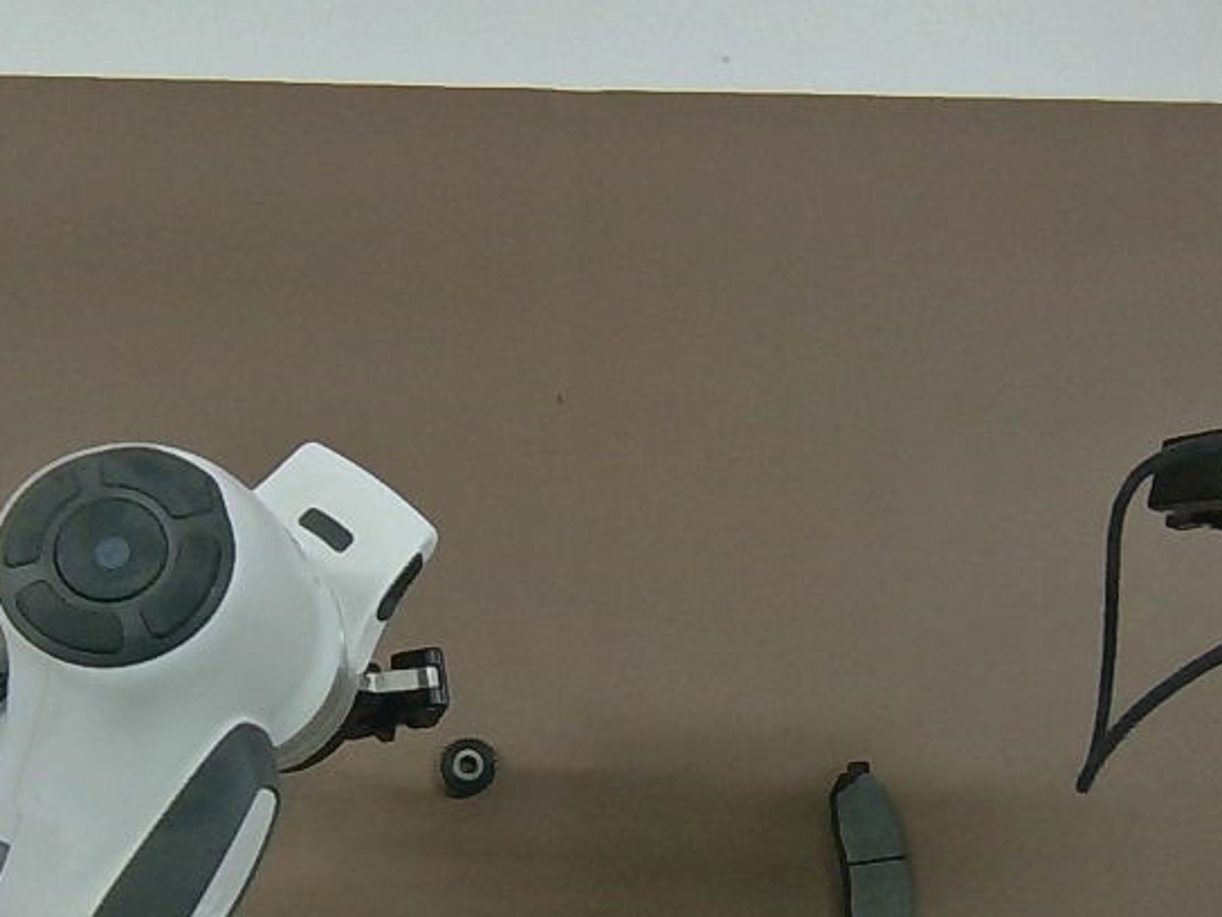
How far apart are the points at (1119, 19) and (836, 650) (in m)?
0.436
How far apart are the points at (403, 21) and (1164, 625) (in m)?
0.582
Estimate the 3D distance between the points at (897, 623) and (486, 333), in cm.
29.4
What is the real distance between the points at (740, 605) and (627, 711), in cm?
8.9
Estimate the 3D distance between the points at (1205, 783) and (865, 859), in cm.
20.5
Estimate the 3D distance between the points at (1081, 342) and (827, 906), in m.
0.367
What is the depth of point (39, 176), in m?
0.923
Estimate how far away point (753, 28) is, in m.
0.938
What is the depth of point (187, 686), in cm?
46.7
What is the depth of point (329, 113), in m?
0.927
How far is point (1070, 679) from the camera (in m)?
0.886
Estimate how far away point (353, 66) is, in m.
0.933
